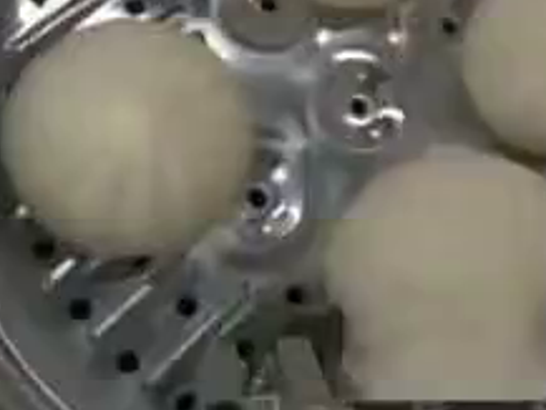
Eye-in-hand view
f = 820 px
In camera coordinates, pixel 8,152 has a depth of 27 cm.
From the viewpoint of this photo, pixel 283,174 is 30 cm away.
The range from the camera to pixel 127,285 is 29 cm.
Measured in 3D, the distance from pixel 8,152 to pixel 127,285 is 6 cm.
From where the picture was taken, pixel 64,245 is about 28 cm away.
